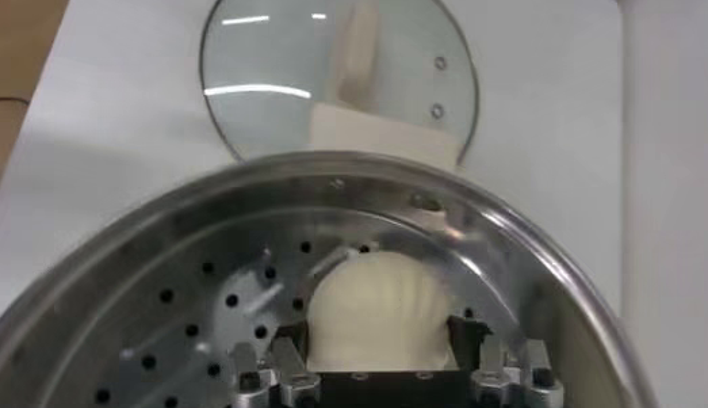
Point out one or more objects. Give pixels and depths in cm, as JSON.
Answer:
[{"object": "cream-white baozi", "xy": [378, 312], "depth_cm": 22.4}]

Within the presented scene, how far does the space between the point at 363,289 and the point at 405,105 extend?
0.927 feet

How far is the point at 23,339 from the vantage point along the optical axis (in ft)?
0.680

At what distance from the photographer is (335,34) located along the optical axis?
47.4 centimetres

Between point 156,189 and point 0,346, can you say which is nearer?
point 0,346

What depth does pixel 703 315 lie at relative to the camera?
0.387 meters

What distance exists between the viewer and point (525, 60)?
0.518m

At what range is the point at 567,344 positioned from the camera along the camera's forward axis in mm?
238

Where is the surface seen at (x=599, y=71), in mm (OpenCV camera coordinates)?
(295, -159, 538)

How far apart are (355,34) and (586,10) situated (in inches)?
13.47

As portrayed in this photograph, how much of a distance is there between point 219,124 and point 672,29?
505 mm

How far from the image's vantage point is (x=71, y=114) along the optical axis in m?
0.398

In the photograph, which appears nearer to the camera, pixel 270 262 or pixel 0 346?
pixel 0 346

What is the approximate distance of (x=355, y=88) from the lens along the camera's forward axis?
0.402m

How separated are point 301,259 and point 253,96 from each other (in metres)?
0.229

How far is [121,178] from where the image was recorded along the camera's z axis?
15.41 inches

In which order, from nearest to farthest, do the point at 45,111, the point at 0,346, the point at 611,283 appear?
the point at 0,346, the point at 45,111, the point at 611,283

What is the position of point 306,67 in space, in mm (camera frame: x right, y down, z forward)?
(-48, -137, 457)
